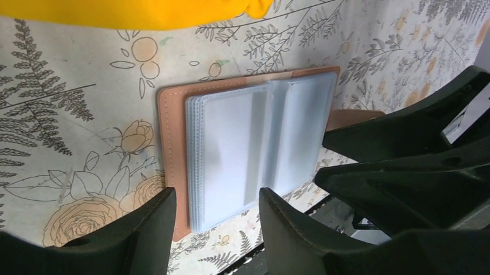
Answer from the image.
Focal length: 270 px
How far should you strafe to line up with the yellow cloth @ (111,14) in cm?

3.6 centimeters to the left

Are my fingertips within 7.7 centimeters of the card holder @ (255,126)? Yes or no?

Yes

Ignoring left-right and up-down, how far ahead of the fingers along the gripper's pointing direction is the yellow cloth in cm?

~1.4 centimeters

